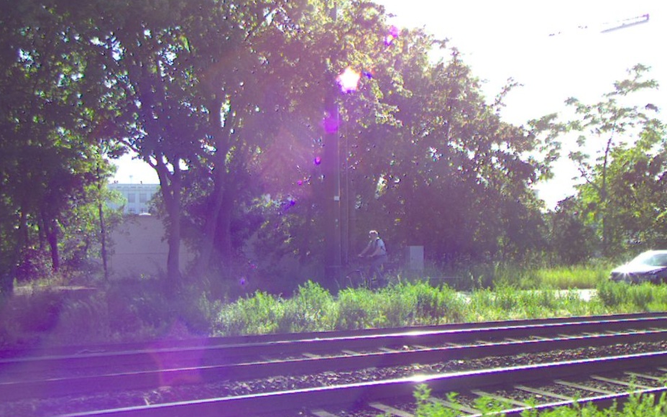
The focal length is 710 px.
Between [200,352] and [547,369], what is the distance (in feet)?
13.9

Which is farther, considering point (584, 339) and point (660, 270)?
point (660, 270)

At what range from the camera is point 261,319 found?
35.6 feet

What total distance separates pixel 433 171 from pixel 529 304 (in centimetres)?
1994

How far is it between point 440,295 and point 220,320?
4.97 meters

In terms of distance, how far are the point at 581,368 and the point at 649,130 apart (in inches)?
1779

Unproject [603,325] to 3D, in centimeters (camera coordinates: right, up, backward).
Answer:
(427, -181, -1170)

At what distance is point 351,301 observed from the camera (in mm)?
12302

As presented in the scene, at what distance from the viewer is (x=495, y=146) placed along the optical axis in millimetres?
37082

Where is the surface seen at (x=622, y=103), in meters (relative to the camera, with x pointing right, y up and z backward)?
(18.39, 6.39, -47.90)

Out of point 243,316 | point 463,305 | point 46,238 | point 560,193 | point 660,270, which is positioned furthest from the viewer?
point 560,193

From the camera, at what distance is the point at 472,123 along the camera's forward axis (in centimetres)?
4090

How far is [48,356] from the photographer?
8048 mm

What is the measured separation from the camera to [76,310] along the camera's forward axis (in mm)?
9578

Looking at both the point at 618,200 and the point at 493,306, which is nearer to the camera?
the point at 493,306

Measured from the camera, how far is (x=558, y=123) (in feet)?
173

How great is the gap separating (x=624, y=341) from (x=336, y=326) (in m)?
4.18

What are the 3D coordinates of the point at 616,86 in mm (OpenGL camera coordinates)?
(18801, 7790, -50045)

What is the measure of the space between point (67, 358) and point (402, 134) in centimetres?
2902

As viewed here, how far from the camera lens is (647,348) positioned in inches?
383

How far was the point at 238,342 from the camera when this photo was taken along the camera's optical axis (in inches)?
374

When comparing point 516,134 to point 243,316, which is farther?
point 516,134

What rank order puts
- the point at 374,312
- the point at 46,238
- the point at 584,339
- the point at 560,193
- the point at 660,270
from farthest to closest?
the point at 560,193 → the point at 46,238 → the point at 660,270 → the point at 374,312 → the point at 584,339
